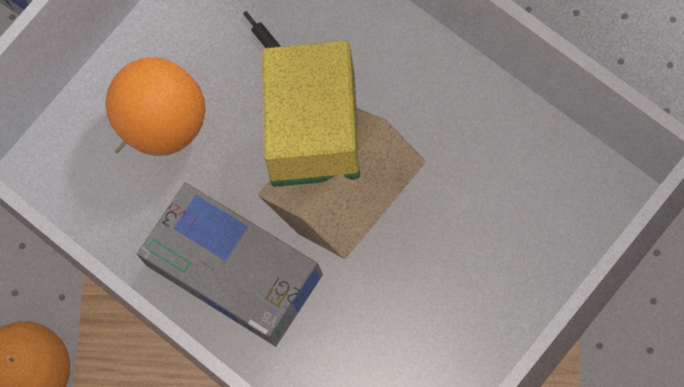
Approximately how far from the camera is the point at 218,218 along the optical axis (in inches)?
49.85

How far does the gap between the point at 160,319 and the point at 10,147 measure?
22.9cm

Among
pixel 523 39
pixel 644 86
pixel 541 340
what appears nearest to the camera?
pixel 541 340

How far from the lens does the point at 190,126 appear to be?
50.24 inches

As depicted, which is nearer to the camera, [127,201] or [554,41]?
[554,41]

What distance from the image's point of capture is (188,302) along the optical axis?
129.1 cm

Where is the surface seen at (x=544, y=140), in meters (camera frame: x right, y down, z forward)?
(0.139, -0.036, 1.298)

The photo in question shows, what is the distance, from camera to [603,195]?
4.213 ft

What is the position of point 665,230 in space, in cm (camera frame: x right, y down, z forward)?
(21.8, 2.5, 127.7)

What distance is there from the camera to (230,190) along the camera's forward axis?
1.309 meters

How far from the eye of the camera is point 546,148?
1.296 meters

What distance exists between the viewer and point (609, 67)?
131.1cm

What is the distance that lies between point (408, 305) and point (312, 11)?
0.223 m

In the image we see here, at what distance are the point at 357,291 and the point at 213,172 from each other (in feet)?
0.433

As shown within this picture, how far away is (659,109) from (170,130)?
0.324 m

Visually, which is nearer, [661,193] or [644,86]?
[661,193]

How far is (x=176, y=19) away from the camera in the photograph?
52.98 inches
